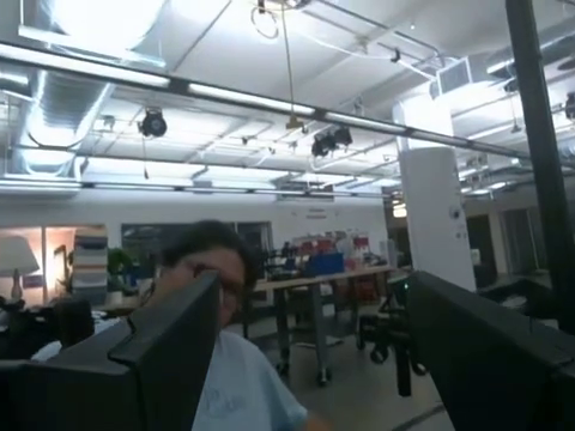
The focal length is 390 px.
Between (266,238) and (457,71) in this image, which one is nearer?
(457,71)

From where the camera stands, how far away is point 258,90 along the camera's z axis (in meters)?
3.596

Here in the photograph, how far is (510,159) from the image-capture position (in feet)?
15.239

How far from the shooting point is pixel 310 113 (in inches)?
126.02

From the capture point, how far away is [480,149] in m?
4.640

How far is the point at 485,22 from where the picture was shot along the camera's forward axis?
10.091ft

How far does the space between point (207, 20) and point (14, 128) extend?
2262 mm

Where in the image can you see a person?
(241, 381)

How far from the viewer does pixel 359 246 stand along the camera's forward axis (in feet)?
16.398

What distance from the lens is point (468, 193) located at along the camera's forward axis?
4593 millimetres

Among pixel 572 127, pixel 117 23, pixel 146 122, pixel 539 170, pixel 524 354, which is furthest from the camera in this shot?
pixel 572 127

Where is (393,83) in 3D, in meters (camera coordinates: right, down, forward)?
(1.016, -1.272, 3.765)

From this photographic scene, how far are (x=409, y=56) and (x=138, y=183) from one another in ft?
10.847

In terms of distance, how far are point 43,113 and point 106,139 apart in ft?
3.442

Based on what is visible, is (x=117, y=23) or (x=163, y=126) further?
(x=163, y=126)

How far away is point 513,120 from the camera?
4610mm

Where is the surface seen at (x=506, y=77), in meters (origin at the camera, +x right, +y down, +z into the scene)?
(1.827, -1.157, 3.281)

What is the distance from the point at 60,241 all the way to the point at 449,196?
4.013 meters
